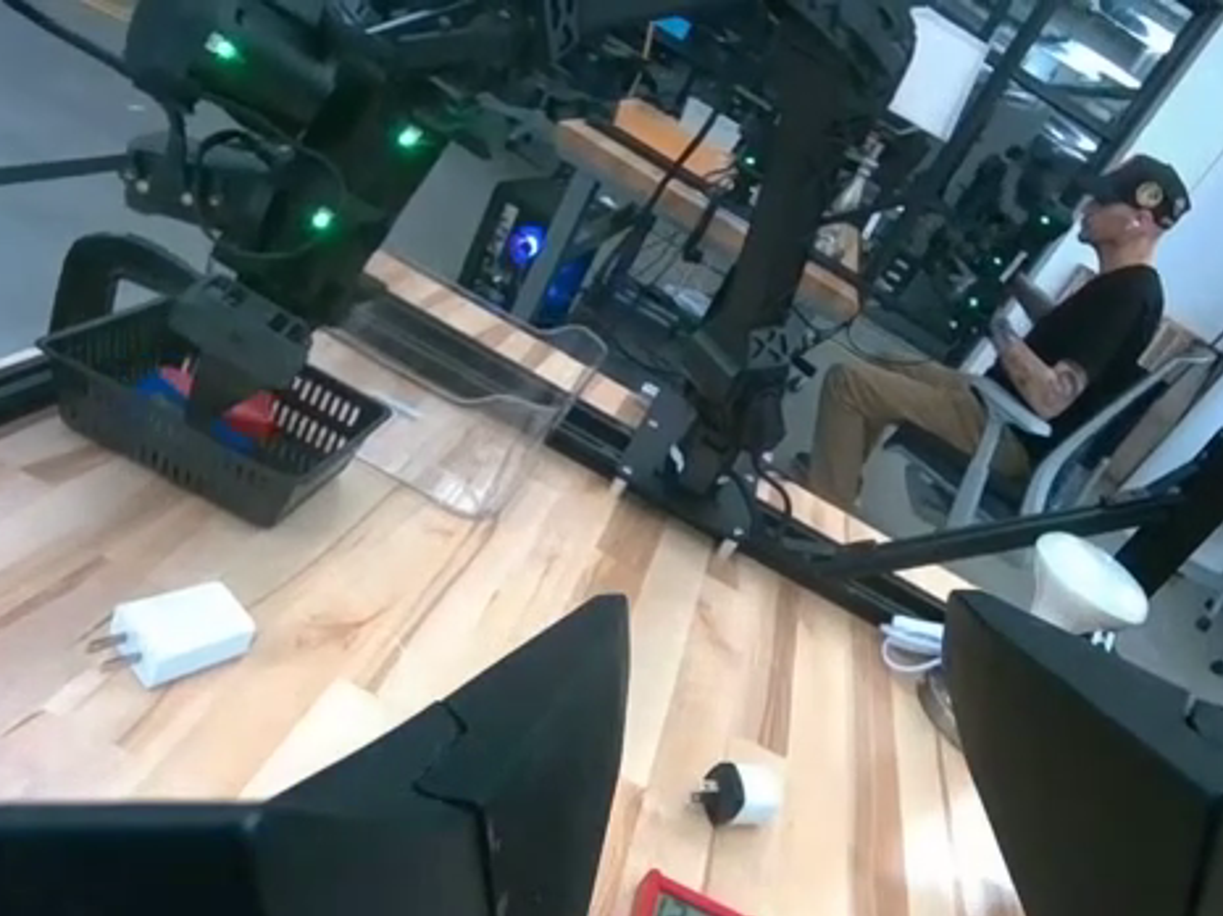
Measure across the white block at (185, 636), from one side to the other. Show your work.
Real size ~ 3.9 cm
Edges: (169, 592), (197, 669)
Apparent size = sqrt((197 - 169)**2 + (669 - 592)**2) = 82 px
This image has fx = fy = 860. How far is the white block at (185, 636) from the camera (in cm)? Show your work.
Depth = focal length * real size / apparent size = 860 * 3.9 / 82 = 40.9 cm
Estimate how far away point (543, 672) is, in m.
0.08
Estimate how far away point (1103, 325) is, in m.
2.16
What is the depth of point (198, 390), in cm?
45.3
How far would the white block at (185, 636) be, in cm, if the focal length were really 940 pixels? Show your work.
Depth = focal length * real size / apparent size = 940 * 3.9 / 82 = 44.7 cm
